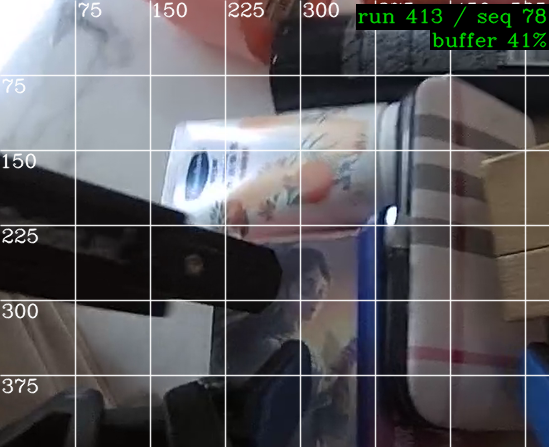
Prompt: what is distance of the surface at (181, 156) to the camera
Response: 0.259 metres

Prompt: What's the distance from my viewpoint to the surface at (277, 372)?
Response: 0.118 metres

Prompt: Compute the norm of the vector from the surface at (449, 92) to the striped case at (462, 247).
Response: 0.047 metres

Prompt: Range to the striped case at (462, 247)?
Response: 0.161 metres

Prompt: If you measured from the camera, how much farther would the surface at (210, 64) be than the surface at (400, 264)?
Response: 0.115 metres

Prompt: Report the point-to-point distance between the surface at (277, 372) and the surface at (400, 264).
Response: 0.062 metres

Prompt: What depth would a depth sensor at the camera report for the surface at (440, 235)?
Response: 0.162 metres

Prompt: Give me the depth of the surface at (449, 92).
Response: 0.174 metres

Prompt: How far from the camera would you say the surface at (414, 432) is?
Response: 0.162 metres

